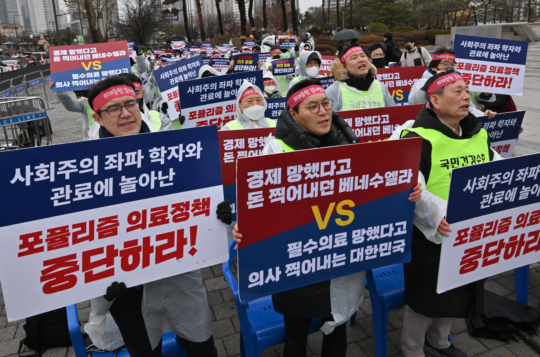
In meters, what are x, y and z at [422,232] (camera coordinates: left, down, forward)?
(-0.94, 0.34, 2.57)

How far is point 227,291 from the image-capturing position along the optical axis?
13.3ft

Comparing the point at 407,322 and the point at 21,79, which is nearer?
the point at 407,322

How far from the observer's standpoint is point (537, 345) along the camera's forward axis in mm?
3082

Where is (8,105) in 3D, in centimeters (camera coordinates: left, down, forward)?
(574, -160, 909)

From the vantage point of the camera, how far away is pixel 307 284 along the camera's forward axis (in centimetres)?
231

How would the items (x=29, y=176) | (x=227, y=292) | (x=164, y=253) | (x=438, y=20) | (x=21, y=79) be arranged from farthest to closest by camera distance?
(x=438, y=20) → (x=21, y=79) → (x=227, y=292) → (x=164, y=253) → (x=29, y=176)

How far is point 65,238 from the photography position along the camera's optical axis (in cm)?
202

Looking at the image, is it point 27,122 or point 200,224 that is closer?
point 200,224

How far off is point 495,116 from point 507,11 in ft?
152

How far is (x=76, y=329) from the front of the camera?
7.59 ft

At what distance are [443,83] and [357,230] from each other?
1.19 meters

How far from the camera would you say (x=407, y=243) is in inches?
98.2

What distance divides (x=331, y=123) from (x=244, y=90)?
170 centimetres

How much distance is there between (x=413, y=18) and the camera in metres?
55.7

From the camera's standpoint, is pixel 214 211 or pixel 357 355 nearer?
pixel 214 211

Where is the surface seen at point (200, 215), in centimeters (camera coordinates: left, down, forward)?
(39, 21, 230)

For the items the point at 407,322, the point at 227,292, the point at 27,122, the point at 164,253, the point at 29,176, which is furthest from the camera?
the point at 27,122

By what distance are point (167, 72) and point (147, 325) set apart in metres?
5.16

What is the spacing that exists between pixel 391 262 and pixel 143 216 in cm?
147

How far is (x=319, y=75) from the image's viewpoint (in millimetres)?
7934

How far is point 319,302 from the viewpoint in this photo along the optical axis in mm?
2385

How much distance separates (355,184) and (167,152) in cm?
103
